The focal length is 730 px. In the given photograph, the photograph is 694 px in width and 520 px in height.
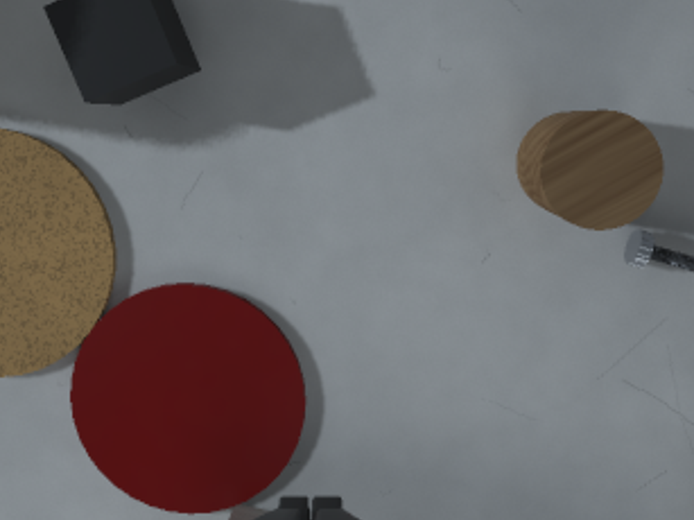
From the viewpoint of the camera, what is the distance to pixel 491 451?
0.31 m

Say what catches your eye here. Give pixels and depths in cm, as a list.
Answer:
- coaster [188,399]: 30.7 cm
- cylinder [591,168]: 24.4 cm
- bolt [658,254]: 28.3 cm
- cube [123,37]: 24.8 cm

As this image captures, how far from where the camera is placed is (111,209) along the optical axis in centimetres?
29.7

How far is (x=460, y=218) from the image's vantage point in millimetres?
292

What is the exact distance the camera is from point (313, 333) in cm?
30.4

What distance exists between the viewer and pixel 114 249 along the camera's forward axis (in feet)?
0.98

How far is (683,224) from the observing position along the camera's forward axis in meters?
0.29

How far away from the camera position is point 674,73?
279 millimetres

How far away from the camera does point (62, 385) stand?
1.025 ft
